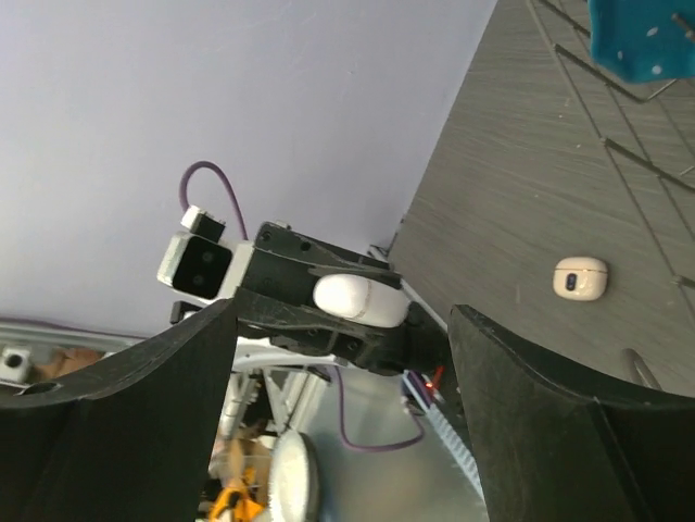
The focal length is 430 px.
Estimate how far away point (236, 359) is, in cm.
60.6
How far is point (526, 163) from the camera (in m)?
0.56
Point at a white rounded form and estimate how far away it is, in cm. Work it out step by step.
Position in the image: (361, 299)
Edges: (354, 320), (367, 278)
Size in pixels = sqrt((367 - 354)^2 + (320 - 278)^2) = 44 px
Physical size ≈ 2.3 cm
Distance = focal length * physical size / size in pixels = 430 * 2.3 / 44 = 22.5 cm
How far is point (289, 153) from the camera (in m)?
0.75
